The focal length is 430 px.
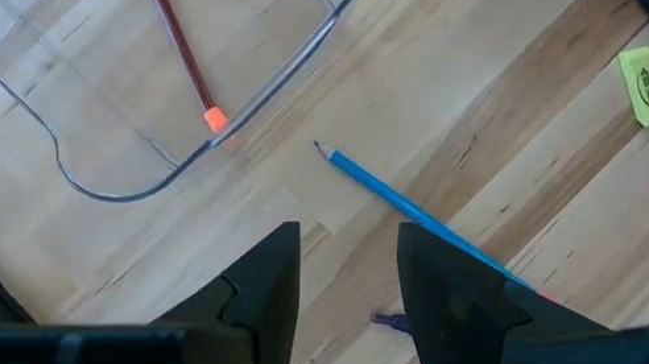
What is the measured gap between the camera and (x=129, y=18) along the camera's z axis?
27.3 centimetres

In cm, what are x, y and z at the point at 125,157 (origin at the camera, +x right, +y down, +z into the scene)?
(-12.8, -1.6, 27.2)

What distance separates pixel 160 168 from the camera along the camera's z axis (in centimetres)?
27.2

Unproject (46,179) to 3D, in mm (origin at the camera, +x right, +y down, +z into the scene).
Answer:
(-180, -1, 272)

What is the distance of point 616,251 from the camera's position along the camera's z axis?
0.274 meters

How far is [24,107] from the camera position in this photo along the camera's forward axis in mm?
272

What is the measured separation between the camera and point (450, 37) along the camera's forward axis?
27.4 centimetres

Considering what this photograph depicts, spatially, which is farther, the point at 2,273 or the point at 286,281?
the point at 2,273

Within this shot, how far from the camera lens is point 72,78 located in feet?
0.894

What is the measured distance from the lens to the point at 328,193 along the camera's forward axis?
273mm

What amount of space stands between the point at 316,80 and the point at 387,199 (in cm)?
8.8

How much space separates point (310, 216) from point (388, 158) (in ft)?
0.201

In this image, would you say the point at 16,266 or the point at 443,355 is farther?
the point at 16,266

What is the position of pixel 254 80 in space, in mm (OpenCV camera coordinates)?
(-46, -65, 273)

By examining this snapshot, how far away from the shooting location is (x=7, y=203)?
10.68 inches

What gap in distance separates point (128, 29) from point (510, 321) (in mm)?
288

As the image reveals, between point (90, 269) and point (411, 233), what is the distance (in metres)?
0.246

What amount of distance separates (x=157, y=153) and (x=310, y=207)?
0.104 metres

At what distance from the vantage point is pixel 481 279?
0.248 ft

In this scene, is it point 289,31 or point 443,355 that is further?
point 289,31

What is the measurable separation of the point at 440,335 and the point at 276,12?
0.800 ft
